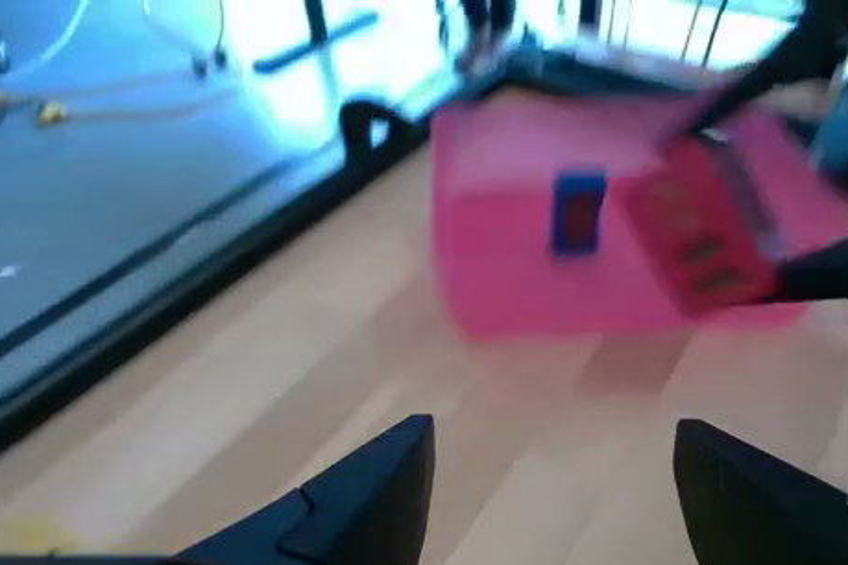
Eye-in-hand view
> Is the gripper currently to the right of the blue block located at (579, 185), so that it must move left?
No.
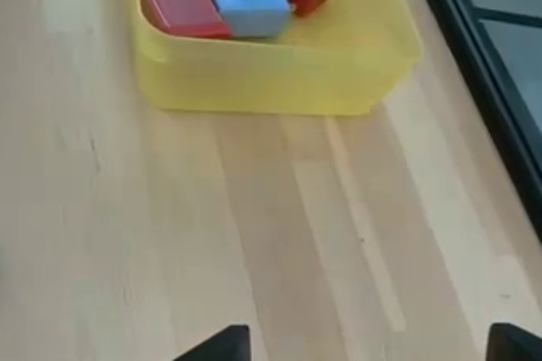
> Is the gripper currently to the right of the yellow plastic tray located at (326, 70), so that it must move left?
Yes.
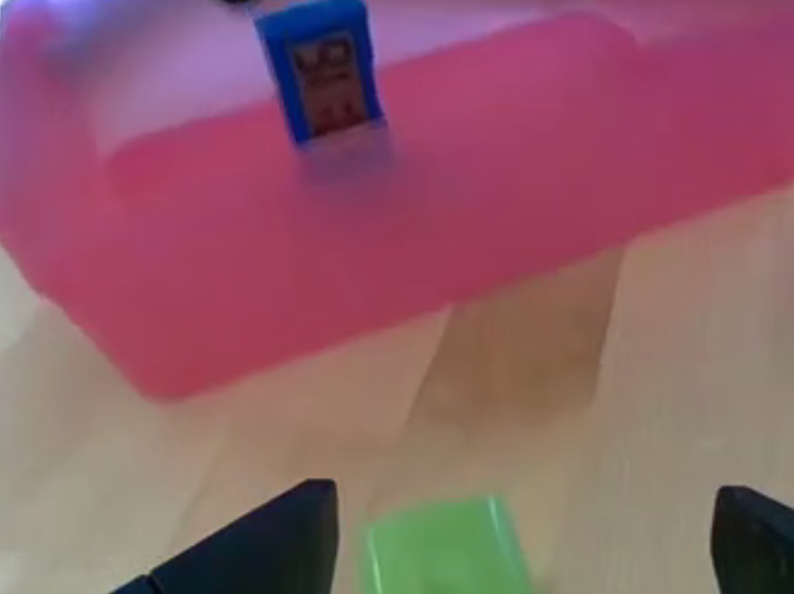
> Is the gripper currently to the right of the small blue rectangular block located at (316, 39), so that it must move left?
Yes.
